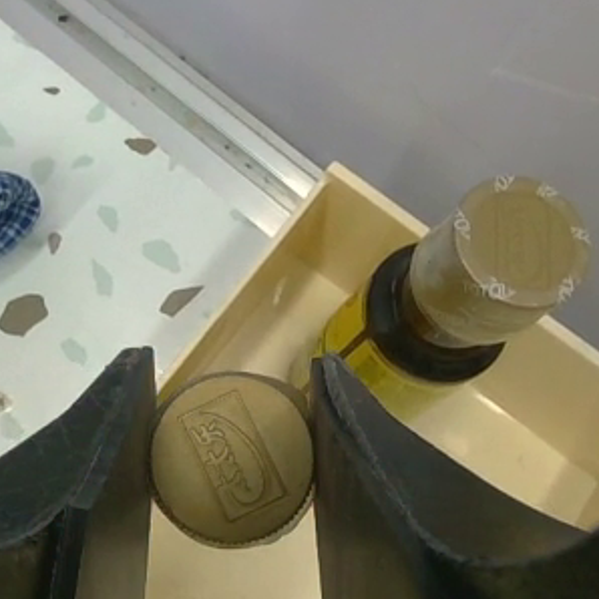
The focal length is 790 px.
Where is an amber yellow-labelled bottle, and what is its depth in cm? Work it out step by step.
Location: (429, 324)
Edges: (412, 246), (502, 349)
Apparent span = √((502 - 412)² + (349 - 246)²) = 137 px
Physical span ≈ 2.9 cm
Distance = focal length · physical span / apparent span = 790 · 2.9 / 137 = 16.7 cm
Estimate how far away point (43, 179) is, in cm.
31.4
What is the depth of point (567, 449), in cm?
28.9
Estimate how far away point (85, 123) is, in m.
0.323
